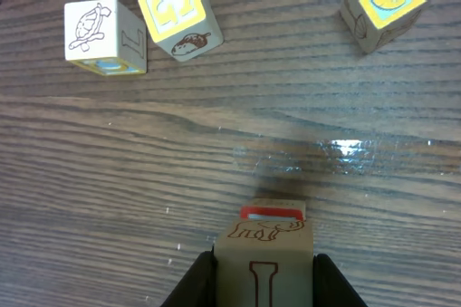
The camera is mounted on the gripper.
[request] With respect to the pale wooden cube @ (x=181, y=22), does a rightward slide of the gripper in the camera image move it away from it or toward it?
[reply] away from it
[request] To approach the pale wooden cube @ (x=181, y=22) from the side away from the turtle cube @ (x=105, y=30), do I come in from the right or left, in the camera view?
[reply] right
